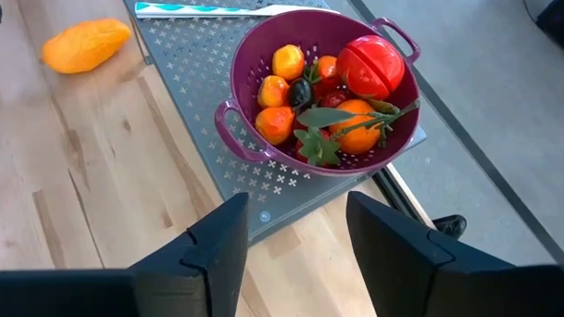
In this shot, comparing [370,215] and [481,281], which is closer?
[481,281]

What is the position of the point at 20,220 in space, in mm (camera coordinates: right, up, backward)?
(-301, -71, -338)

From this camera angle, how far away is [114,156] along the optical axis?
0.386 m

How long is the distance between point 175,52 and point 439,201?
143.3 centimetres

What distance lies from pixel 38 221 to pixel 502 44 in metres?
2.434

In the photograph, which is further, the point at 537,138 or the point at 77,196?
the point at 537,138

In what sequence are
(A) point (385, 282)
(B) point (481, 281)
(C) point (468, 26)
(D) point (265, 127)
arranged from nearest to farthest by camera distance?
(B) point (481, 281) < (A) point (385, 282) < (D) point (265, 127) < (C) point (468, 26)

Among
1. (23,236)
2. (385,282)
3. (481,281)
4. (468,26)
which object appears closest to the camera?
(481,281)

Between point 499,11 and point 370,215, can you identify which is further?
point 499,11

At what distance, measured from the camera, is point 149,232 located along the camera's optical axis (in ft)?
1.179

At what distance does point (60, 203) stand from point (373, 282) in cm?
39.5

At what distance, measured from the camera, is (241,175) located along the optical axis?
266mm

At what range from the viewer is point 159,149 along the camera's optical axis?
400mm

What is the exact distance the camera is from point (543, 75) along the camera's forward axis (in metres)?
1.868

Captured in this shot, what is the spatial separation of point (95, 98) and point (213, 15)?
0.712 ft

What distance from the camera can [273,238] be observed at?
38.5 centimetres

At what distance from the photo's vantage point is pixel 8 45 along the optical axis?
1.370ft

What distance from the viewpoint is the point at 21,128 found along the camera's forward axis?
377 mm

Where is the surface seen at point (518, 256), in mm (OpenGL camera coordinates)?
(1067, -442, -1377)

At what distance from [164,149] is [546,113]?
2169mm

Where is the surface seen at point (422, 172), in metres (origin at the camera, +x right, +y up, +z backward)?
(0.676, -0.069, -1.465)

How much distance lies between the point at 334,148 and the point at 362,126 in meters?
0.027

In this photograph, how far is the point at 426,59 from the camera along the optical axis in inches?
69.26
